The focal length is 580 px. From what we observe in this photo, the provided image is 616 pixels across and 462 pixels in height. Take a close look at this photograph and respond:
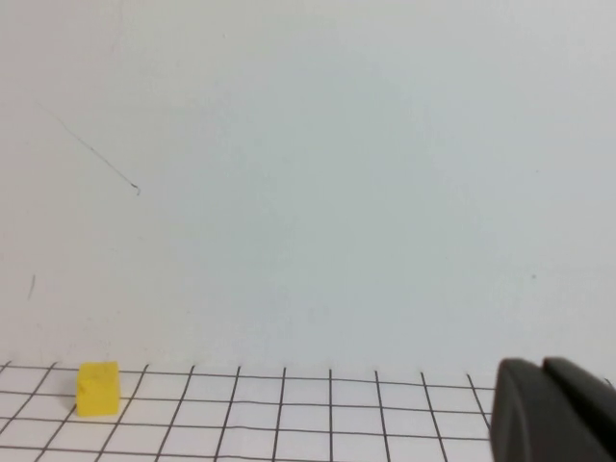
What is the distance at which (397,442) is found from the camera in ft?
1.663

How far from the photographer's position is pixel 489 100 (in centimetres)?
50.8

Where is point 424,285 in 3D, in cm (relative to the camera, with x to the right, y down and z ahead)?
(12.2, 4.7, 57.0)

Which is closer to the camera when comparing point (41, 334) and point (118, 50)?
point (118, 50)

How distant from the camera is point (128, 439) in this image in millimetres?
503

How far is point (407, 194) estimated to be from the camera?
0.539 meters

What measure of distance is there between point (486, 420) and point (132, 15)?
18.64 inches

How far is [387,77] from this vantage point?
1.653 feet

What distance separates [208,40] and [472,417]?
412 millimetres

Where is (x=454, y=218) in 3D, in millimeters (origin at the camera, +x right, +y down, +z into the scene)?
(145, -18, 546)

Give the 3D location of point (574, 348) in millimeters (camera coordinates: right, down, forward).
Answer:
(275, 112, 590)

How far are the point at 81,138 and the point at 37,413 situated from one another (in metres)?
0.253

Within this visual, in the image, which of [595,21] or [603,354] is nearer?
[595,21]

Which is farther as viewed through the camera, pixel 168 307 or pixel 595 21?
pixel 168 307

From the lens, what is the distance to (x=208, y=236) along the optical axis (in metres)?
0.559

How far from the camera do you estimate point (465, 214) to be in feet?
1.786

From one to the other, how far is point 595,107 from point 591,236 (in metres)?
0.120

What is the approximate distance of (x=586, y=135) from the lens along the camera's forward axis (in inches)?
20.35

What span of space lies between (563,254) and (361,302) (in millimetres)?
196

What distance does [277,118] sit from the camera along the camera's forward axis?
518mm

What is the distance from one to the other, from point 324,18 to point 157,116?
6.66 inches
